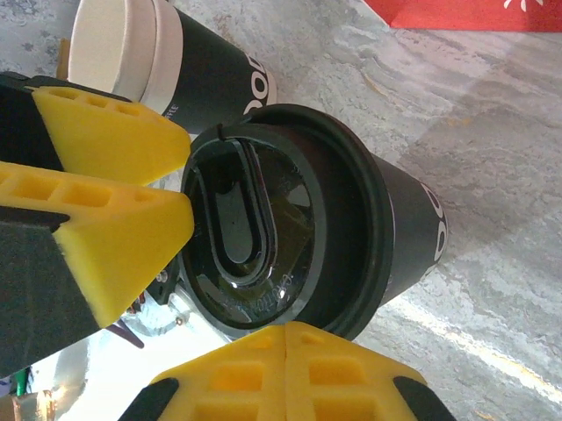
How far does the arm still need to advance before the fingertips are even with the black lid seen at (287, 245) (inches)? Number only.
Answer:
1.0
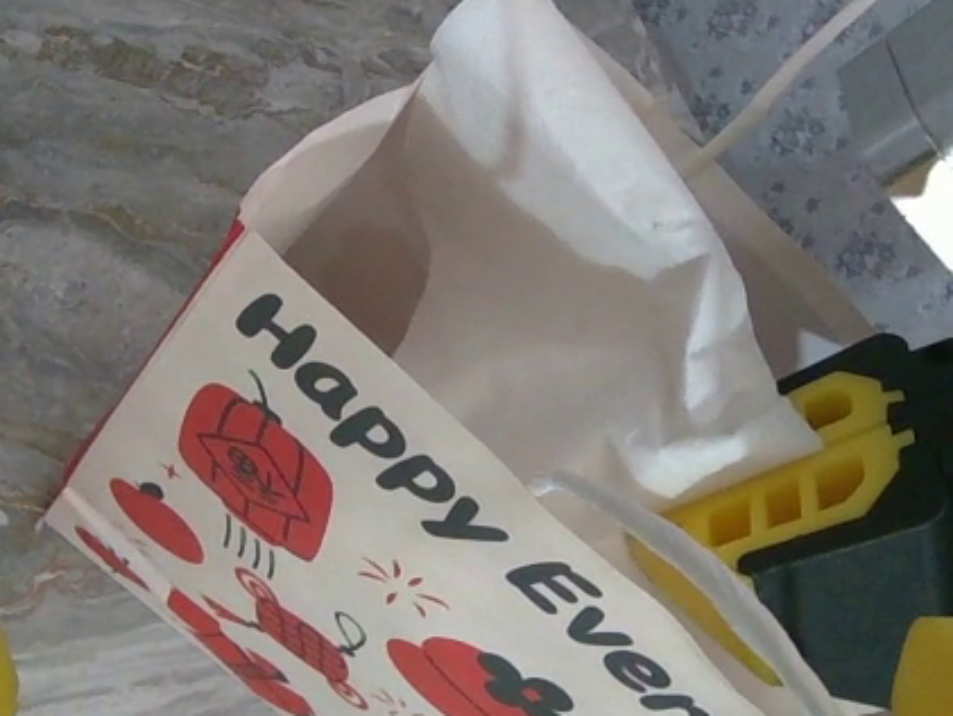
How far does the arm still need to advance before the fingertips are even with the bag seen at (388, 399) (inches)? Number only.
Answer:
3.0
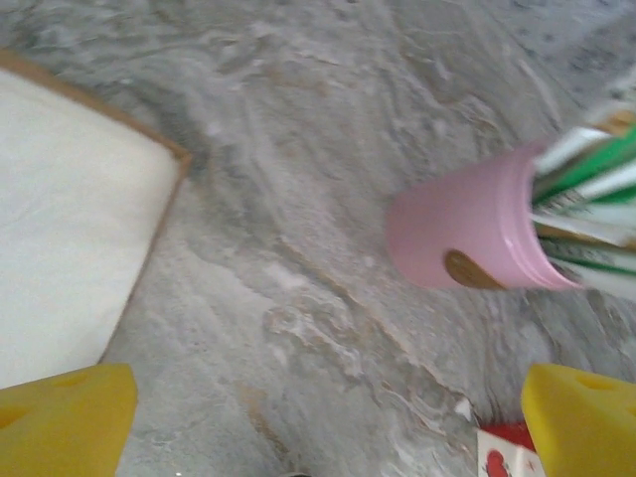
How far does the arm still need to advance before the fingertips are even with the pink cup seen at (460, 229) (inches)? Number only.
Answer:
7.5
